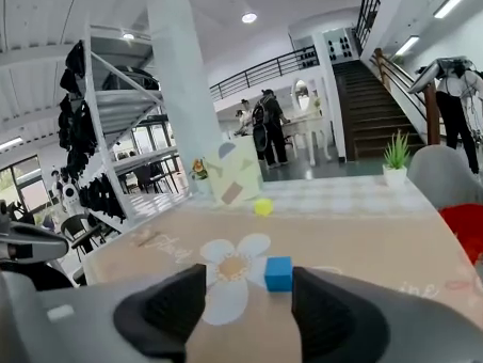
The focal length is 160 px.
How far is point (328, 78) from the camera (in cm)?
201.3
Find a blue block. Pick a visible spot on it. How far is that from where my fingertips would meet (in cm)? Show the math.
Where the fingertips would meet: pixel (239, 264), depth ≈ 10.7 cm
Blue block: pixel (277, 272), depth ≈ 17.3 cm
Forward = object depth − fingertip depth = 17.3 − 10.7 = 6.6 cm
Right of the fingertips ≈ 4.0 cm
Down from the fingertips ≈ 4.5 cm
Distance = √(forward² + right² + down²) = √(6.6² + 4.0² + 4.5²) = 8.9 cm
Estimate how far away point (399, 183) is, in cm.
31.1
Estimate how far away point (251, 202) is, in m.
0.467
